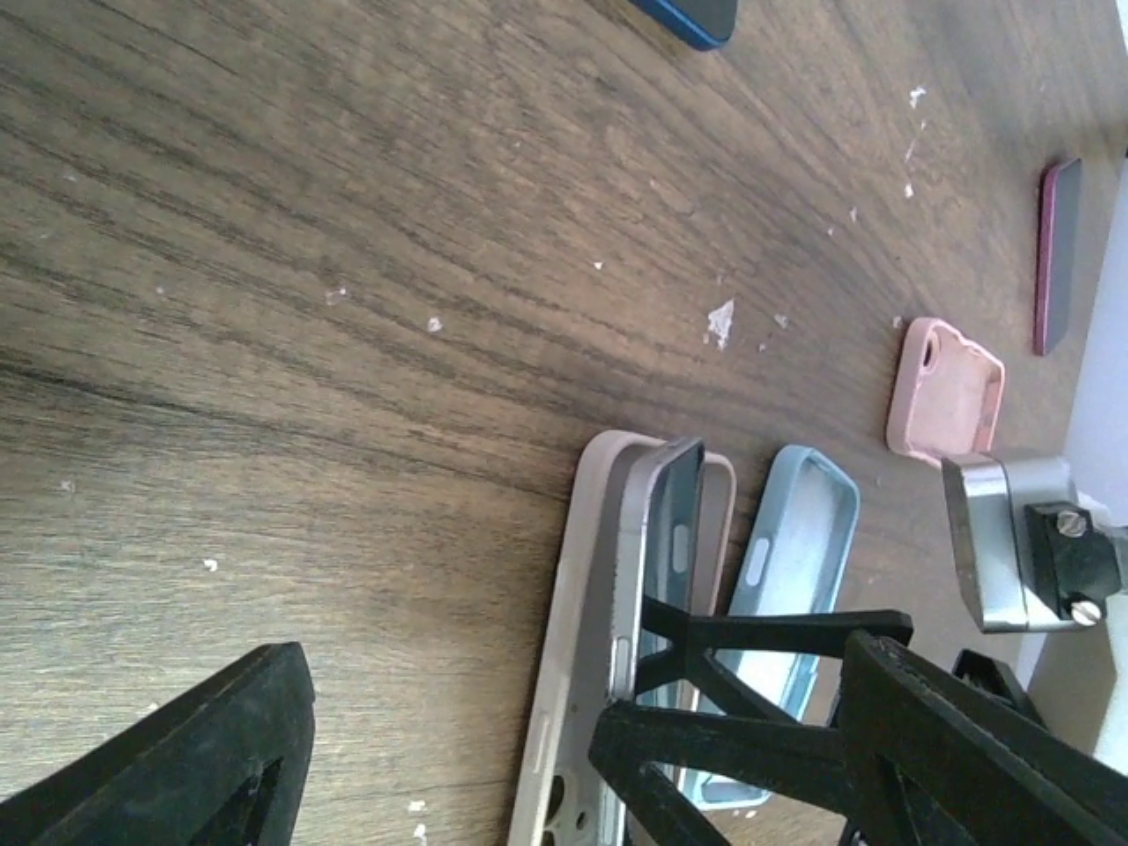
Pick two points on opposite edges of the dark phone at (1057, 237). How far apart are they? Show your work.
Actual size ≈ 15.0 cm
Edge pixels: (1050, 350), (1063, 162)
Size in the image = sqrt((1063 - 1050)^2 + (350 - 162)^2) = 188 px
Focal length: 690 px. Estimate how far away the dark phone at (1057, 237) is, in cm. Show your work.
Depth = focal length * actual size / size in the image = 690 * 15.0 / 188 = 55.1 cm
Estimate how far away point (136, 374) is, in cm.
12.7
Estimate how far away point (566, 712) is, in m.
0.209
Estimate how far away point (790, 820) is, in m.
0.355
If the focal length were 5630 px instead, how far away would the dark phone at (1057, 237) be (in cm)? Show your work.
Depth = focal length * actual size / size in the image = 5630 * 15.0 / 188 = 449.2 cm
